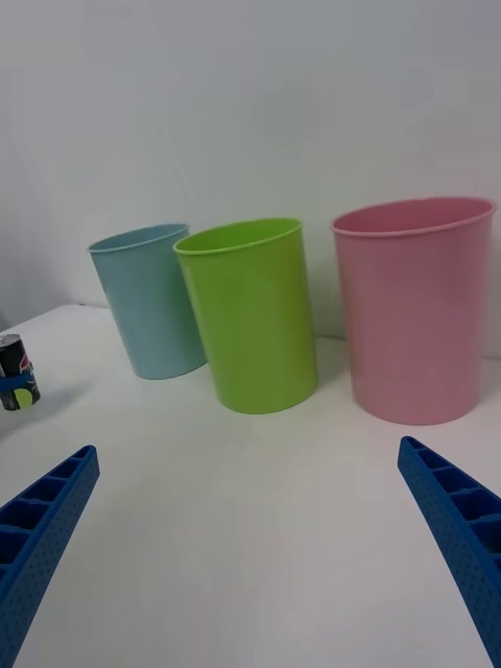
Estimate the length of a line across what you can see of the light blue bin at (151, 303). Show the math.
True size ≈ 25.9 cm
Edge pixels: (136, 229), (170, 377)
Size in pixels = √((170 - 136)² + (377 - 229)²) = 152 px
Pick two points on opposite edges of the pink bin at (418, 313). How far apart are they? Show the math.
True size ≈ 24.8 cm
Edge pixels: (412, 200), (433, 424)
Size in pixels = √((433 - 412)² + (424 - 200)²) = 225 px
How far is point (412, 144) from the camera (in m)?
0.454
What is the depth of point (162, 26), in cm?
55.6
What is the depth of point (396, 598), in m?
0.301
